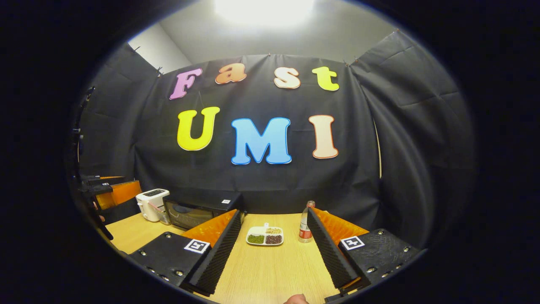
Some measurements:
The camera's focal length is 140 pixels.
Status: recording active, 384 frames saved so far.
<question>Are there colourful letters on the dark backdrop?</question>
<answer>Yes, colourful letters are fixed to the black backdrop.</answer>
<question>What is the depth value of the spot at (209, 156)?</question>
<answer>Around 70.9 cm</answer>
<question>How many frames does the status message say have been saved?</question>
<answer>384 frames</answer>
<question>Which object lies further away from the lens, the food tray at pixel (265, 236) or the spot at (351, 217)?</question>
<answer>The spot at (351, 217)</answer>
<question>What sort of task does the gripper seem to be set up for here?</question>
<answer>Probably handling items on a tabletop</answer>
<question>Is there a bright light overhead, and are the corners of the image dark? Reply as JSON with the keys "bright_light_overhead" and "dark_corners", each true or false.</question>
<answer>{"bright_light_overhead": true, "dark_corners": true}</answer>
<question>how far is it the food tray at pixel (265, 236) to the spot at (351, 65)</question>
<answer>Around 150.6 cm</answer>
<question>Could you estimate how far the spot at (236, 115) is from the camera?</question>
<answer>Around 72.1 cm</answer>
